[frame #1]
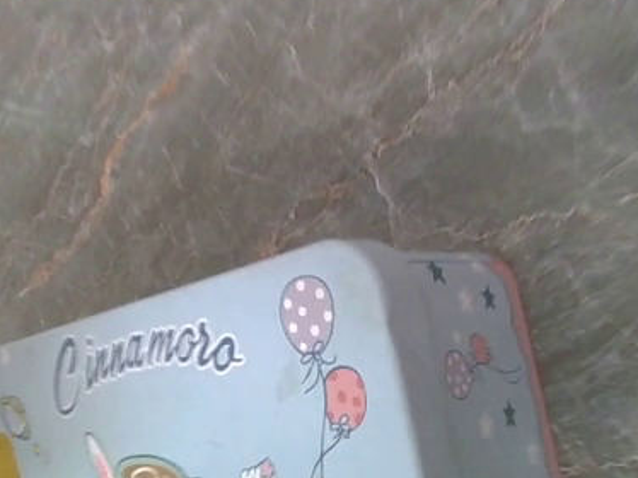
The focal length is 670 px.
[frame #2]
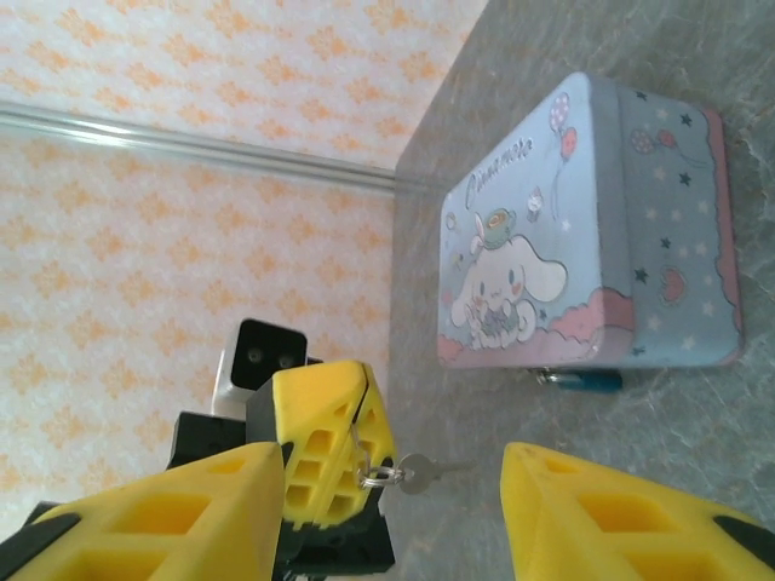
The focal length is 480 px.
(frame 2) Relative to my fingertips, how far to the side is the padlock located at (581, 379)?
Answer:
right 0.104 meters
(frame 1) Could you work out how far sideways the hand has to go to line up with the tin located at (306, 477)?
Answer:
left 0.009 meters
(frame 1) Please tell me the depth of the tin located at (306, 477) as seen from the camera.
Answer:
0.144 meters
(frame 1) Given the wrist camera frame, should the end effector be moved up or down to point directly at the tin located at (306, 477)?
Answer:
down
